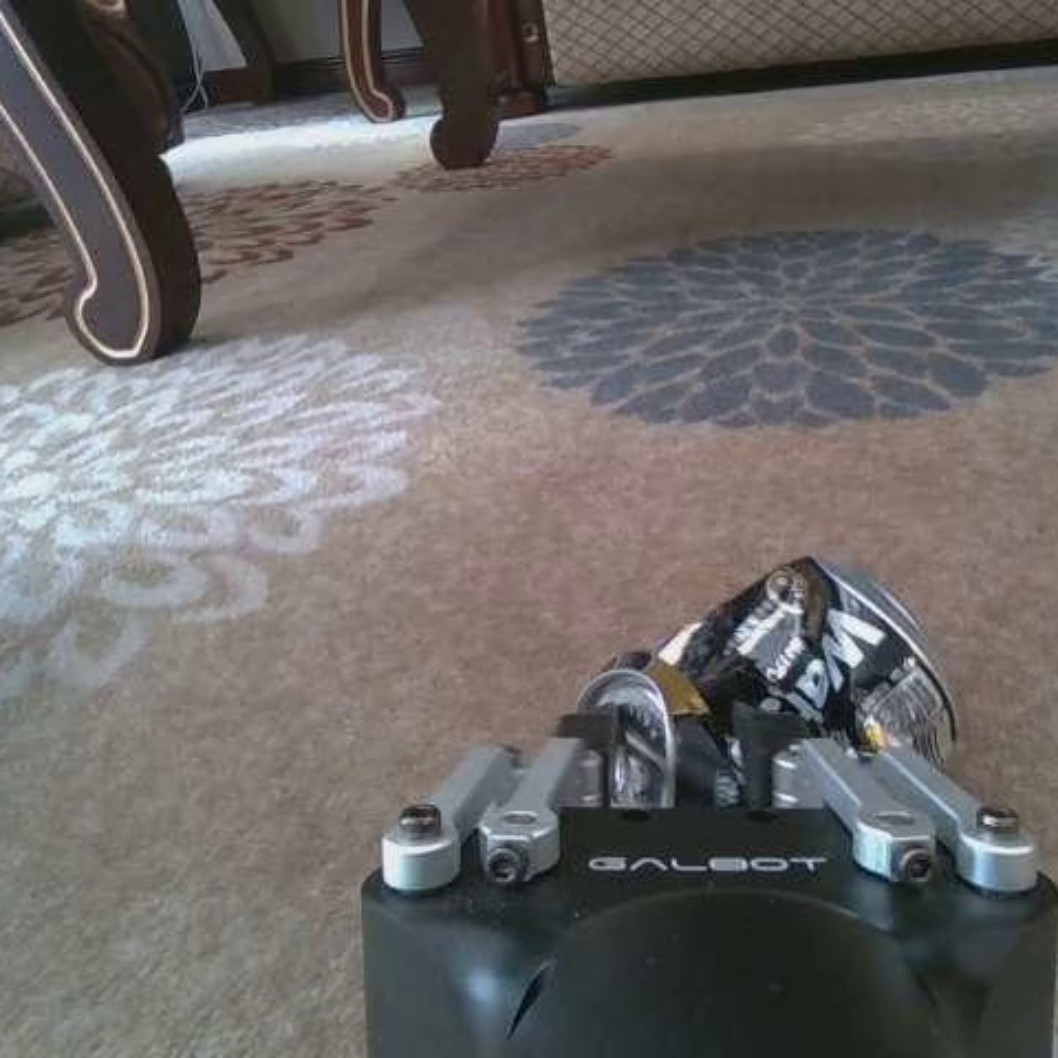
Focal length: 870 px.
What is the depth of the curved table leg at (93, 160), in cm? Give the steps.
Actual size ≈ 8.0 cm
Edge pixels: (35, 186), (146, 137)
Size in the image = √((146 - 35)² + (186 - 137)²) = 121 px
Depth = focal length · actual size / size in the image = 870 · 8.0 / 121 = 57.5 cm
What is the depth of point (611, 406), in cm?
48.2
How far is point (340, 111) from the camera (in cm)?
199.1
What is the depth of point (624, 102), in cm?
158.5
